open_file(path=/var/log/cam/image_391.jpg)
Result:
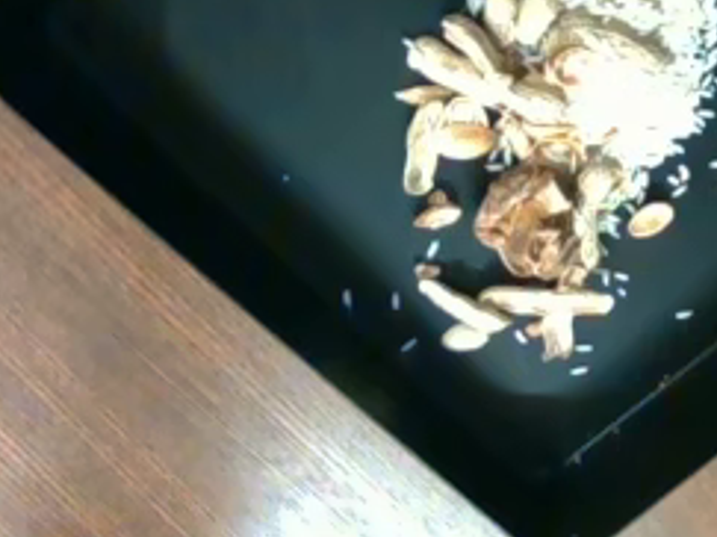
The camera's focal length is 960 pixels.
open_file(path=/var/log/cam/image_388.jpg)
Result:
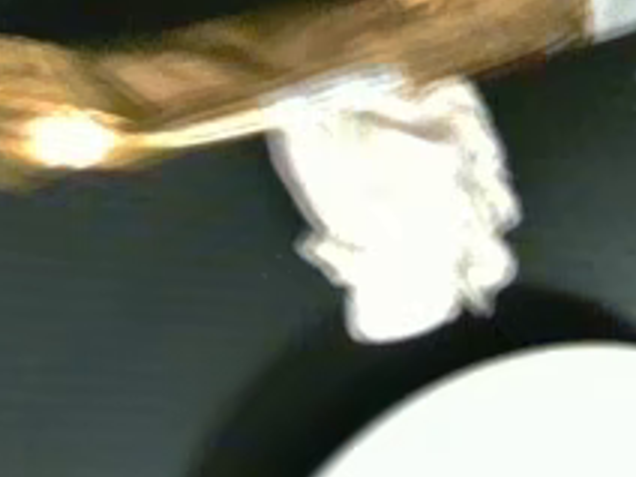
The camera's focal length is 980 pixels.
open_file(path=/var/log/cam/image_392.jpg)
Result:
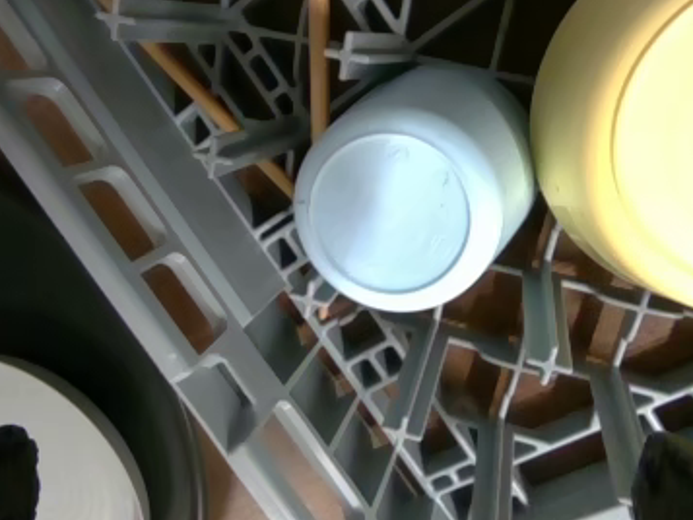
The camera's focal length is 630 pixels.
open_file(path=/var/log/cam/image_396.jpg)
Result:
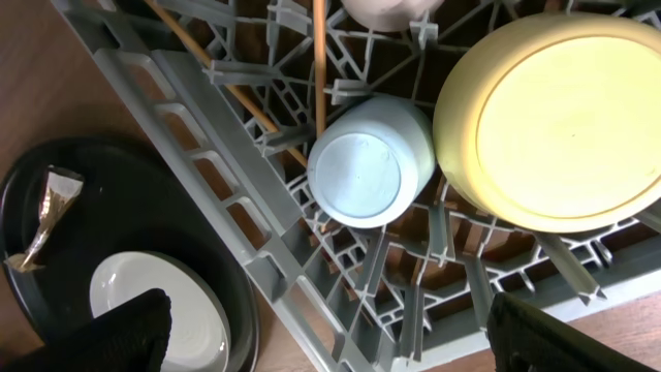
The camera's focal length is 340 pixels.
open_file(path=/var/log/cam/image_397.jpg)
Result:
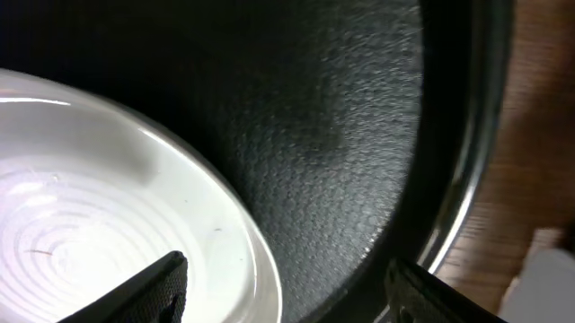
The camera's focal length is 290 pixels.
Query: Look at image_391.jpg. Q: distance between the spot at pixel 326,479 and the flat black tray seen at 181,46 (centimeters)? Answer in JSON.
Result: {"result_cm": 16.7}
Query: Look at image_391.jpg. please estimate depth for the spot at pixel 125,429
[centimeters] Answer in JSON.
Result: {"result_cm": 36.0}
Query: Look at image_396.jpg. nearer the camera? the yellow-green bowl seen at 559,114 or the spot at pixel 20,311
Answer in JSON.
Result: {"result": "yellow-green bowl seen at 559,114"}
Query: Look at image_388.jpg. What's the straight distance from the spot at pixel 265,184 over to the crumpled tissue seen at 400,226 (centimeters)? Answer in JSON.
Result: {"result_cm": 3.6}
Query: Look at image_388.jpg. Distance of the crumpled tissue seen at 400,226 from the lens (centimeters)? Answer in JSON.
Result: {"result_cm": 21.7}
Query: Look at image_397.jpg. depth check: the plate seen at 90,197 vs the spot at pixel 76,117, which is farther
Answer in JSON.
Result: {"result": "plate seen at 90,197"}
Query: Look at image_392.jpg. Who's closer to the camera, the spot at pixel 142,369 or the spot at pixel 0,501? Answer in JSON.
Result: {"result": "spot at pixel 0,501"}
